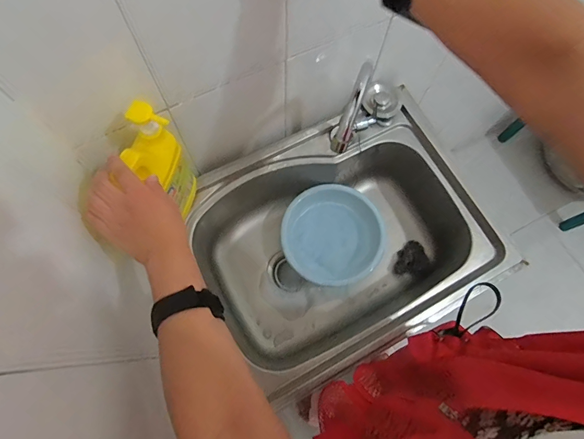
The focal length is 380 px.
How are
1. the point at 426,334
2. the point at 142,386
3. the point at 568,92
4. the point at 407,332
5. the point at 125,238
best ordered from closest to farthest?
the point at 568,92, the point at 142,386, the point at 125,238, the point at 426,334, the point at 407,332

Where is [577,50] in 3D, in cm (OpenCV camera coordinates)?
(20.9, -12.3, 27.7)

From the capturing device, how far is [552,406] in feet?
0.81

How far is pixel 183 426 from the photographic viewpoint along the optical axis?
0.30 meters

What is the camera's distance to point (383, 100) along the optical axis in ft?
2.59

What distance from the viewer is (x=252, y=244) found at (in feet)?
2.88

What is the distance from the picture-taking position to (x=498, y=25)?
30.1cm

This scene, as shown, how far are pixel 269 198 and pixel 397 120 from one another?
0.33 meters

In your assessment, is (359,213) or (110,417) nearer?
(110,417)

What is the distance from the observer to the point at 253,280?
85.2 cm

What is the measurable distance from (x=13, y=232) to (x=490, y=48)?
1.405ft

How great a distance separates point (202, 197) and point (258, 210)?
0.625ft

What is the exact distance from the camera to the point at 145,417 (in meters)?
0.39

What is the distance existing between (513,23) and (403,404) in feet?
1.28

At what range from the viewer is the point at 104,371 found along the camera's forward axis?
1.246 feet

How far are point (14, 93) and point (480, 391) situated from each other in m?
0.56

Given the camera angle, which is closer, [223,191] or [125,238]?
[125,238]

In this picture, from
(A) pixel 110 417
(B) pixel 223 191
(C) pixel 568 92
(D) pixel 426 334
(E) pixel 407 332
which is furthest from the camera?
(B) pixel 223 191

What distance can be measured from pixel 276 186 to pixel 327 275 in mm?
240

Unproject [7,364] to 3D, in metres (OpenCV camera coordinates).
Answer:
(-0.181, 0.092, 0.243)

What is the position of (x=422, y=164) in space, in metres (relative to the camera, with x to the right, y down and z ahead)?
(0.275, -0.115, 0.797)

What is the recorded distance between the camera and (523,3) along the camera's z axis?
285 mm

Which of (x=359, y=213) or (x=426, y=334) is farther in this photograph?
(x=359, y=213)
